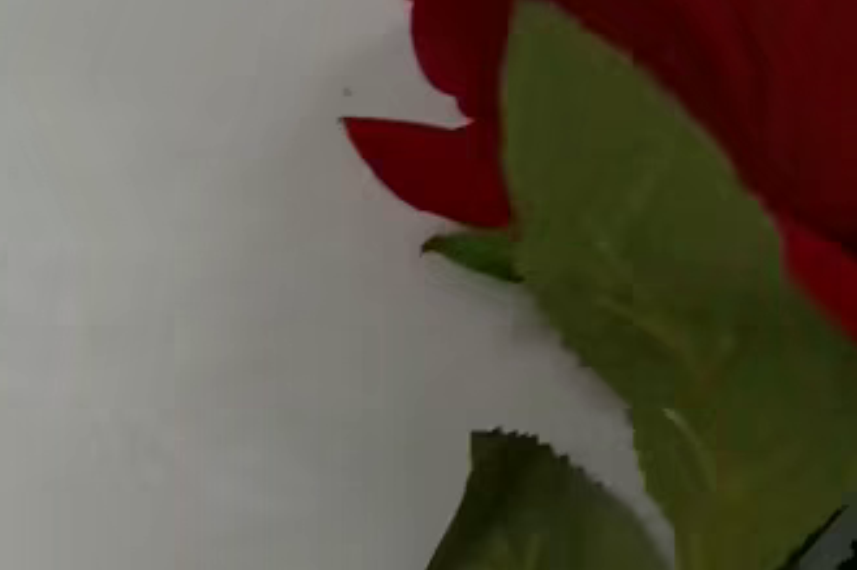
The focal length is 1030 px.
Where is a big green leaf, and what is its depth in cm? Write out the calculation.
Position in the image: (746, 417)
Edge pixels: (563, 16), (800, 540)
Size in pixels = √((800 − 563)² + (540 − 16)²) = 575 px
Physical size ≈ 5.6 cm
Depth = focal length × physical size ÷ size in pixels = 1030 × 5.6 ÷ 575 = 10.0 cm
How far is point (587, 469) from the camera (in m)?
0.14
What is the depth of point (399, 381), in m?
0.14
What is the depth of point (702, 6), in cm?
9.2
